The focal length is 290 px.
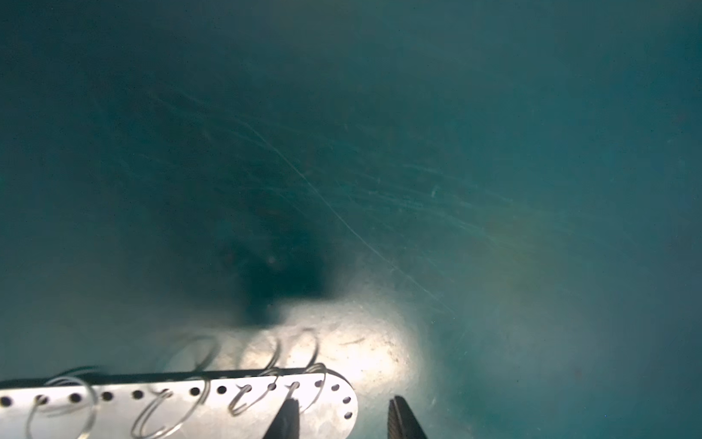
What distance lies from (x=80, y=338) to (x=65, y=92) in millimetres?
75

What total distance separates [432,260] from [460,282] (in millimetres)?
19

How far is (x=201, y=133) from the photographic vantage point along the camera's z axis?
9.8 centimetres

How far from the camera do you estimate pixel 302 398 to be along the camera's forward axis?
7.7 cm

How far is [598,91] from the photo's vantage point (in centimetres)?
14.0

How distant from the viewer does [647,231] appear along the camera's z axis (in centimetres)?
16.4

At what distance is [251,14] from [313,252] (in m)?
0.078

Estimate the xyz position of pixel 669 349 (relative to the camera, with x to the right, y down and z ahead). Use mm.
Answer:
(206, 78, 187)

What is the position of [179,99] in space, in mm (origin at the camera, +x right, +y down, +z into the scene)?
(-56, -36, 95)

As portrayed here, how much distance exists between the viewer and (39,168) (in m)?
0.087

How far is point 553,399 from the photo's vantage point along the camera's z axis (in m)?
0.166

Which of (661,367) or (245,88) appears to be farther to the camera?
(661,367)

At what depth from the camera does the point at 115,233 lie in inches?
3.73

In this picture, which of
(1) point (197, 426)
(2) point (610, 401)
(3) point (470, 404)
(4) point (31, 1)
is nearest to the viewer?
(4) point (31, 1)

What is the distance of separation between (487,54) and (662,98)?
0.330ft

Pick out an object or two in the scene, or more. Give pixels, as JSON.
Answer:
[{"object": "keyring", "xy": [61, 416]}]

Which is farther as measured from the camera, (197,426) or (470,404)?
(470,404)

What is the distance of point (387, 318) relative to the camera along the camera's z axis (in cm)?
12.8
